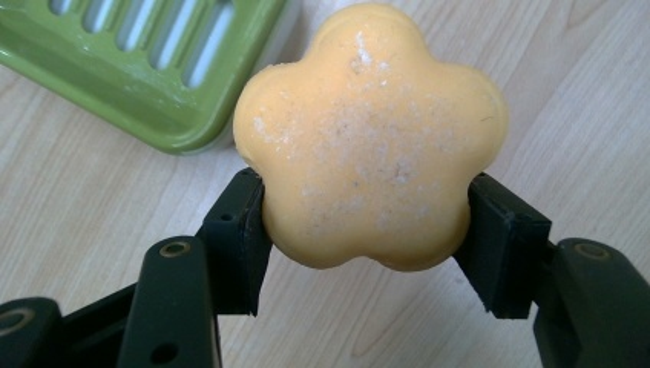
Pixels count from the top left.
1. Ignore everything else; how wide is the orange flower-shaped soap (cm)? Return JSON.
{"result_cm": 5.6}
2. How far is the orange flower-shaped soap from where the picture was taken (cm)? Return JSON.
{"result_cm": 6.5}
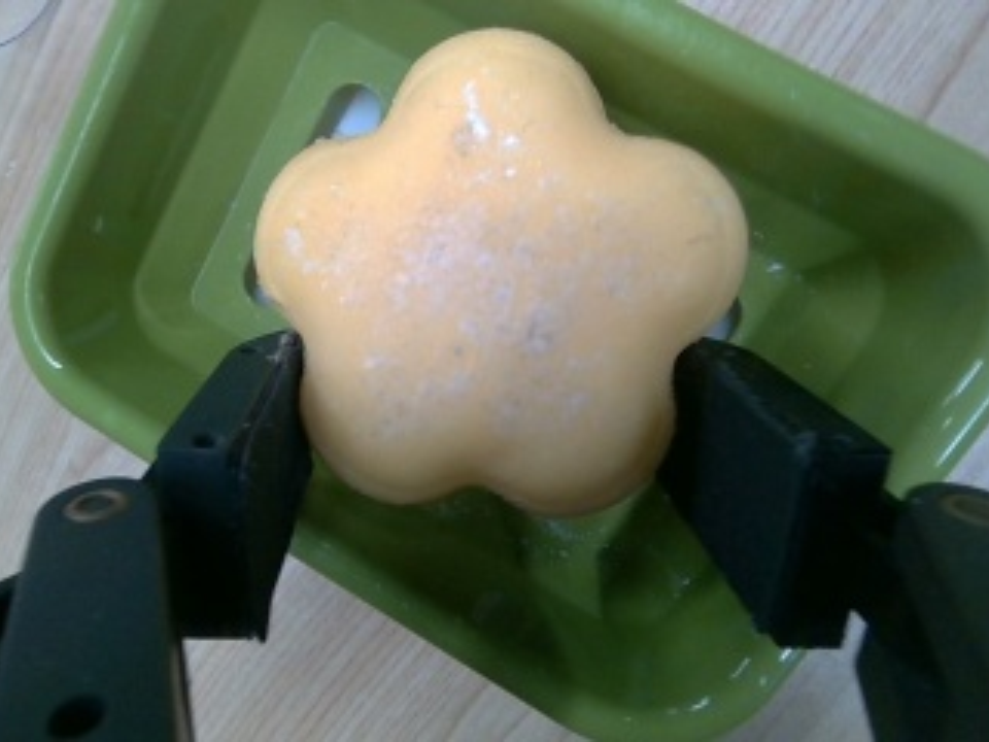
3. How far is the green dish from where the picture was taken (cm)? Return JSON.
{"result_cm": 9.5}
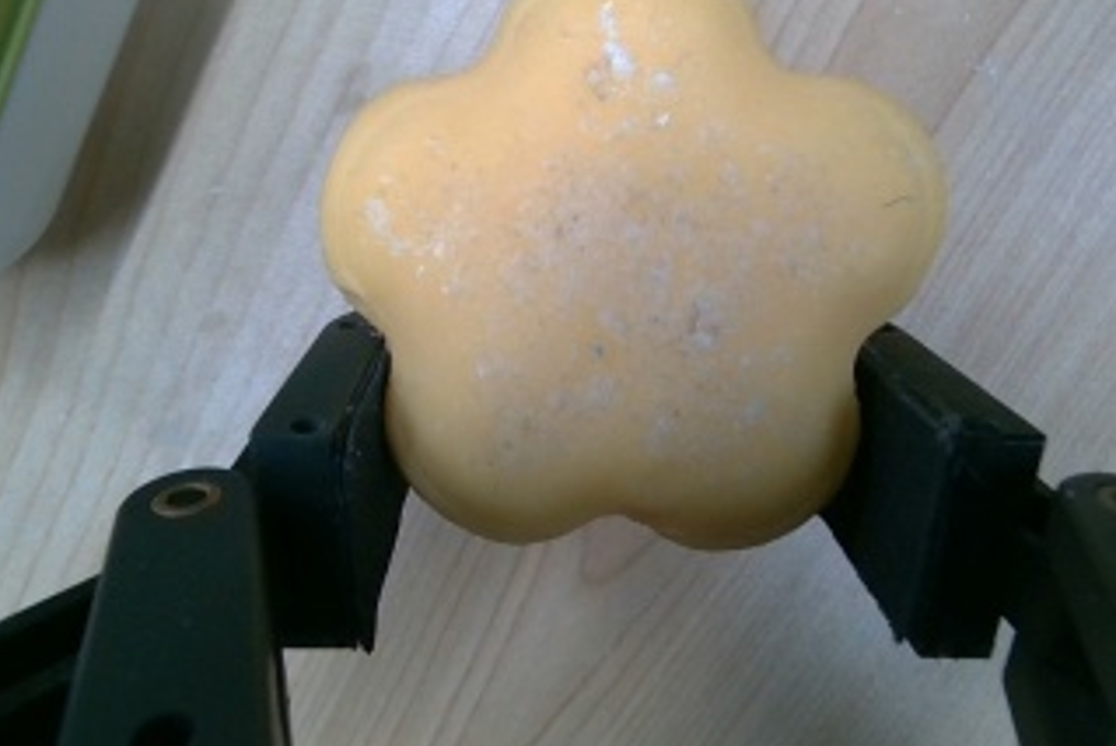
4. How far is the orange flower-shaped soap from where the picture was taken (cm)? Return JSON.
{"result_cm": 6.3}
